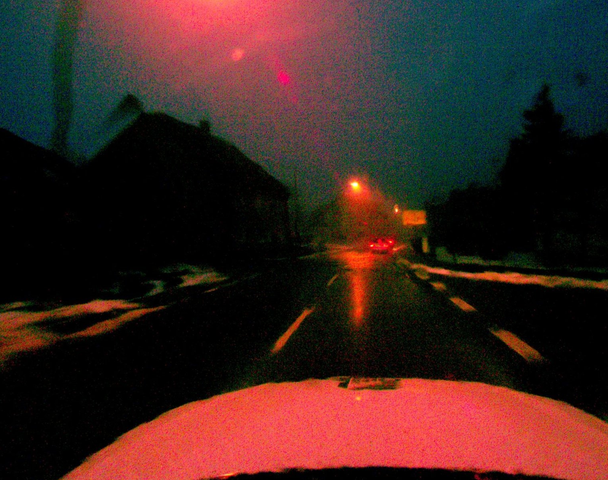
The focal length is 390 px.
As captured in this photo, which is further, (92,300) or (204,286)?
(204,286)

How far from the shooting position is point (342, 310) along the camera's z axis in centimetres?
769

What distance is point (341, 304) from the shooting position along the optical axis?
814cm

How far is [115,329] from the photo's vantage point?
23.7ft

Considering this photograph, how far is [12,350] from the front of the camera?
5.49 metres

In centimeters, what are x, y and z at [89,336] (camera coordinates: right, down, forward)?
(-322, 148, 666)

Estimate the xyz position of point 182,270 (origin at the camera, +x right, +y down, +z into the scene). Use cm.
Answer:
(-433, 111, 1536)

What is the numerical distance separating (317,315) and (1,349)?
4.38m

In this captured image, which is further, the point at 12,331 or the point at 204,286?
the point at 204,286

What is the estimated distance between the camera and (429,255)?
2312 centimetres

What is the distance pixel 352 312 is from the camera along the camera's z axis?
24.2 feet

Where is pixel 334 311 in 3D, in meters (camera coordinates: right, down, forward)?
(0.66, 1.40, 7.73)

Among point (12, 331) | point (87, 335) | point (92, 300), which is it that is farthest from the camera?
point (92, 300)

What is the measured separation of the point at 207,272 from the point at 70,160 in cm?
725

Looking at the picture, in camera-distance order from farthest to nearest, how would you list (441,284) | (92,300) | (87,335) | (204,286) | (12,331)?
1. (204,286)
2. (441,284)
3. (92,300)
4. (87,335)
5. (12,331)

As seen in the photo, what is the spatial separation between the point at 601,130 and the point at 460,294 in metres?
16.0

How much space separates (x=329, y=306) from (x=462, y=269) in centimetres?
861

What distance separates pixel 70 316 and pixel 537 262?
15778mm

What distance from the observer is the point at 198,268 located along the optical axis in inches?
630

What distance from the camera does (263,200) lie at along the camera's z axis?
34.4m

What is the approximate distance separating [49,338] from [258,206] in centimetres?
2657

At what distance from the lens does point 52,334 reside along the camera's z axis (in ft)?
19.0

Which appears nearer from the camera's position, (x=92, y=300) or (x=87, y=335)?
(x=87, y=335)
